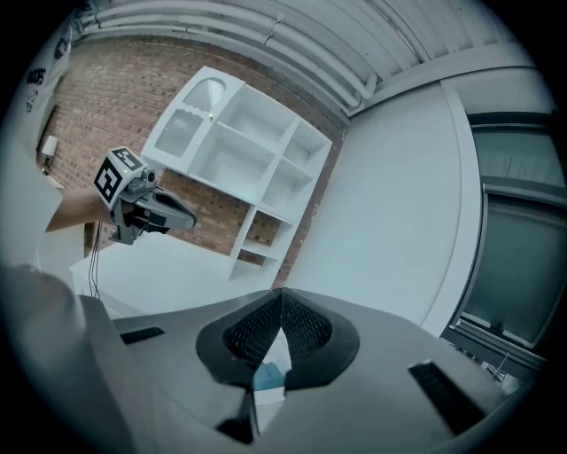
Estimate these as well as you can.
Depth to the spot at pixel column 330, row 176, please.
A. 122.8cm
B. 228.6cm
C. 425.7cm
A

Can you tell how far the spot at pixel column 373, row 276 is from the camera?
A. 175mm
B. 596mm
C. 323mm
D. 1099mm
B

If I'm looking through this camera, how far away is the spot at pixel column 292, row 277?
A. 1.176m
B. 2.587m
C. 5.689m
A

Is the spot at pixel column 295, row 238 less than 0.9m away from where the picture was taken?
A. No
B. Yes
A

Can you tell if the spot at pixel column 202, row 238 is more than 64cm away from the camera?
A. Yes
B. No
A

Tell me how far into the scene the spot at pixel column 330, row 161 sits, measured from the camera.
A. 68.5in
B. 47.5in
B

